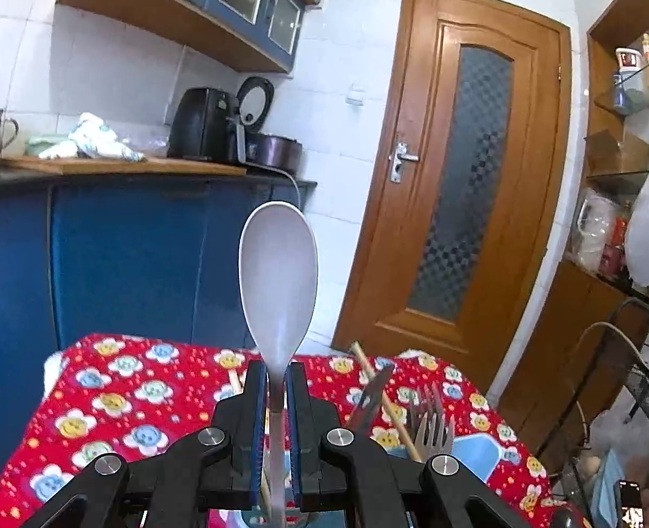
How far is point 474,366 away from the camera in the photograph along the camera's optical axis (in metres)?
1.486

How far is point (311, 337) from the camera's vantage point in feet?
5.665

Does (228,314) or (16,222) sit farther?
(228,314)

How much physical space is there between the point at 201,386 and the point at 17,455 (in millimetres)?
221

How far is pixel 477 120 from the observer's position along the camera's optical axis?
1289mm

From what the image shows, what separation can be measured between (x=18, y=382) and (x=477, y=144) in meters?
1.713

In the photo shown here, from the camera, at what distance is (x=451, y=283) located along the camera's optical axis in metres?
1.466

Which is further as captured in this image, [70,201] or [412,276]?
[412,276]

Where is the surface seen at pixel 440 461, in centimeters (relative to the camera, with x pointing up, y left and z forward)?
(-4.5, -2.9, 6.6)

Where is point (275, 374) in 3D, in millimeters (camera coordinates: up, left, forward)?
(-38, 16, 111)

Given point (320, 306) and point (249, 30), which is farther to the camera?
point (320, 306)

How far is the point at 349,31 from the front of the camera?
1.363 m

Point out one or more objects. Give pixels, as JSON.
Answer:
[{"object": "white spoon", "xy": [278, 270]}]

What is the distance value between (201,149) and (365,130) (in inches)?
30.12

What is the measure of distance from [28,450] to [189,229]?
0.714 meters

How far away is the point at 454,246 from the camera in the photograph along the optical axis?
1.431m

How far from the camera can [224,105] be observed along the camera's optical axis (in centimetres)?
106.4

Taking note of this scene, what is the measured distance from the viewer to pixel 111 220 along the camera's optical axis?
1.849 ft
